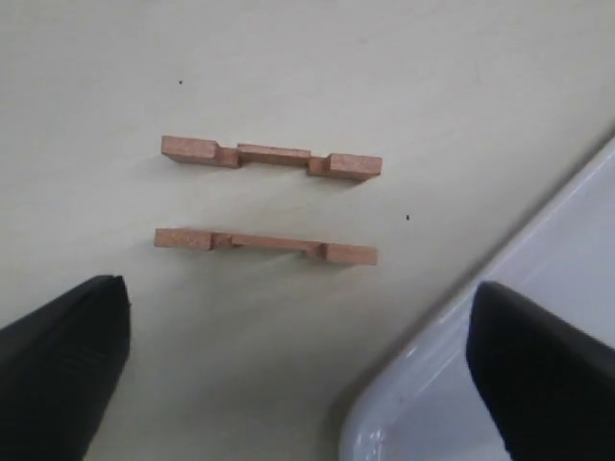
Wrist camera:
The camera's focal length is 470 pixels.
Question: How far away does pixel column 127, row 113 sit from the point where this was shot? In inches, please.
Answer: It's about 7.1 in away.

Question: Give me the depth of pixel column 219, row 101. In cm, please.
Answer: It's about 18.3 cm away.

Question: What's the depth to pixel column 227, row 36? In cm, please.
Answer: Approximately 18.6 cm.

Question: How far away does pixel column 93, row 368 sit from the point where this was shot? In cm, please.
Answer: Pixel column 93, row 368 sits about 10.2 cm away.

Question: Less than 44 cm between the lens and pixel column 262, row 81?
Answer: yes

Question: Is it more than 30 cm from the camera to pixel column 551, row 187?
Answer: no

